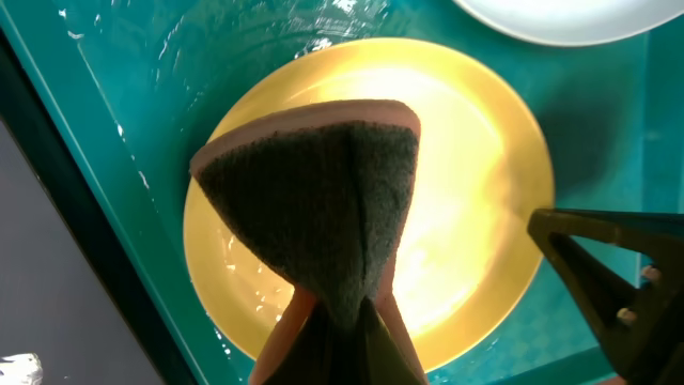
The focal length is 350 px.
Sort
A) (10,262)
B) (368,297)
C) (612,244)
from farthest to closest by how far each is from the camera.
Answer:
(10,262) → (612,244) → (368,297)

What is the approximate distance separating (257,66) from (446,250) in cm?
14.0

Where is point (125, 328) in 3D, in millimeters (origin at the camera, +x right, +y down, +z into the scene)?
(-119, 74, 187)

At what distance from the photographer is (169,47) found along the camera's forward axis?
0.151m

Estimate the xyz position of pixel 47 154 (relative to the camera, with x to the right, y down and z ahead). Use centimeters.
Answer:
(-12.6, -1.7, 14.6)

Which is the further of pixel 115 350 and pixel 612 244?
pixel 115 350

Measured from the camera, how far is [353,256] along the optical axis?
0.081m

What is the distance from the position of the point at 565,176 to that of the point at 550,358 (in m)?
0.135

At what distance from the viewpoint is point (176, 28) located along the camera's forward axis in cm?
14.9

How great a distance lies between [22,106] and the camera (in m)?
0.139

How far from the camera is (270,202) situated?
0.271ft

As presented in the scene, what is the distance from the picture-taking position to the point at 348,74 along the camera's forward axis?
16.3 cm

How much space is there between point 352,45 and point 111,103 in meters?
0.111

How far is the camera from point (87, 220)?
0.511 feet

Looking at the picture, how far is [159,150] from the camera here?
16.3 cm

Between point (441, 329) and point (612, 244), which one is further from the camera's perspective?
point (441, 329)

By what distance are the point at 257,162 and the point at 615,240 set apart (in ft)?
0.498

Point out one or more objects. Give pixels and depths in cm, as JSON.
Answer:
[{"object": "plate", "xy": [470, 203], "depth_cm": 19.1}, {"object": "folded sponge", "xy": [322, 203], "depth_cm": 8.1}]
